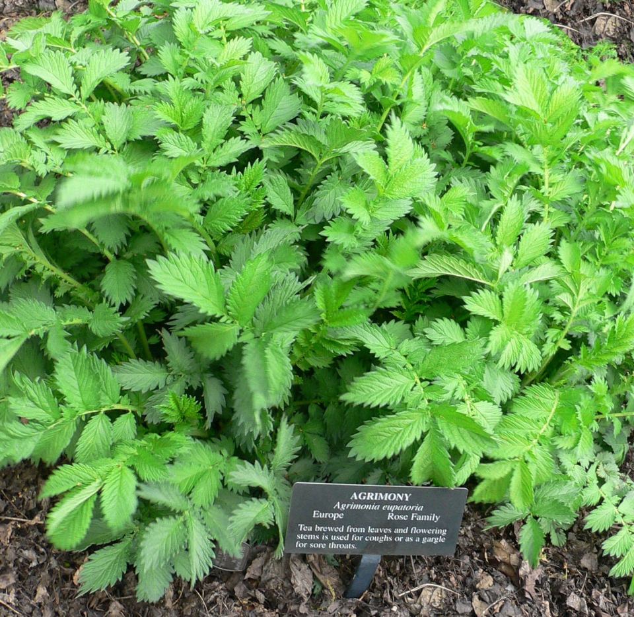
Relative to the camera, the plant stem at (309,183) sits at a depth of 788 millimetres.
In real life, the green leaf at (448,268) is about 64 millimetres long.
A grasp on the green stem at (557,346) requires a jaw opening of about 4 millimetres.
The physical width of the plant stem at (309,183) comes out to 5 millimetres.
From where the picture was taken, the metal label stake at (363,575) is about 780 millimetres away.
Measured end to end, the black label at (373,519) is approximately 136 millimetres.
